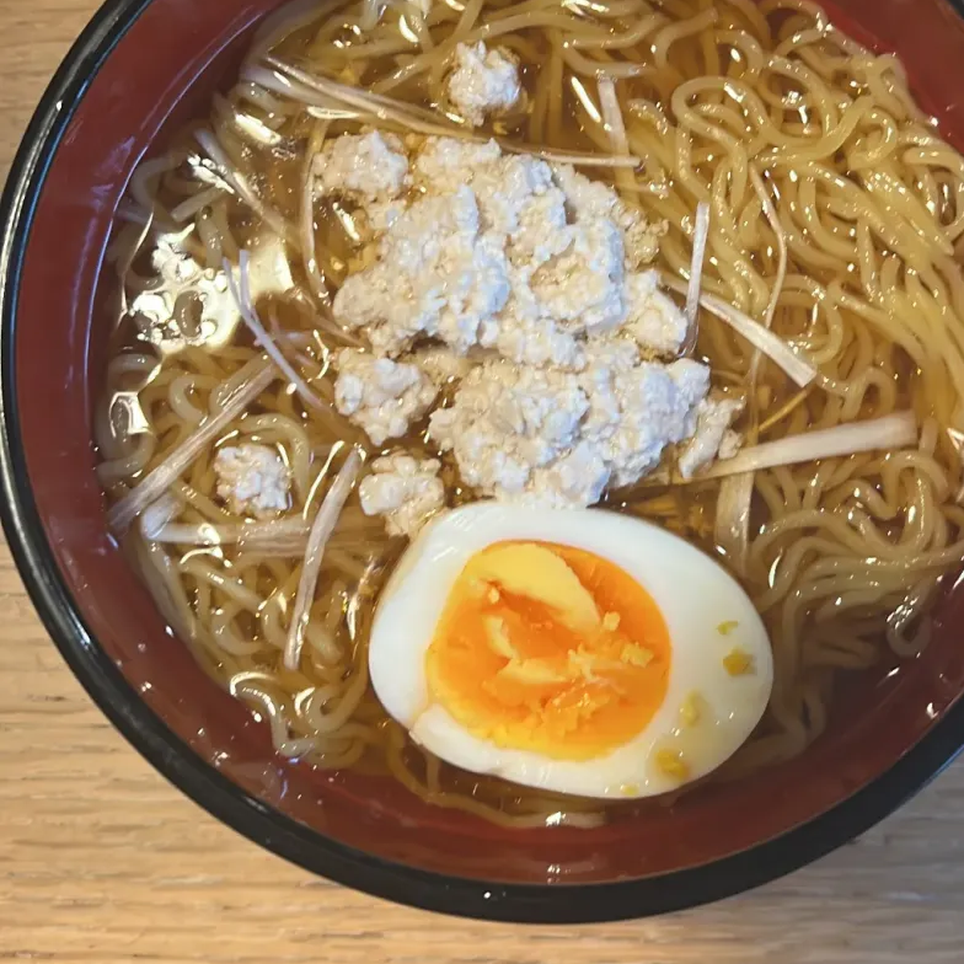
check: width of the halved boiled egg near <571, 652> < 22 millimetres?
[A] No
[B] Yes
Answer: A
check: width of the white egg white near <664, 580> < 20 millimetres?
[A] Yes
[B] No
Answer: B
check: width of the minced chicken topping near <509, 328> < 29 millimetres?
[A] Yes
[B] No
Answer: B
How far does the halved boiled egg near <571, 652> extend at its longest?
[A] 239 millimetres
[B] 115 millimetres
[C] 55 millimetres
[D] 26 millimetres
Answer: C
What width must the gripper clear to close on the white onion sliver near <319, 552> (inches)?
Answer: 0.1 inches
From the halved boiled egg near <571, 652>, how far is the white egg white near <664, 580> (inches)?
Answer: 0.6 inches
